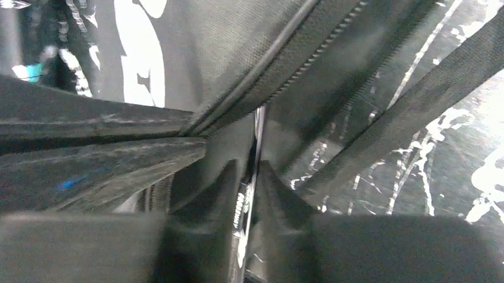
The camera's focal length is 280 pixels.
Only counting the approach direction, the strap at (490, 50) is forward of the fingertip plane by 20 mm.
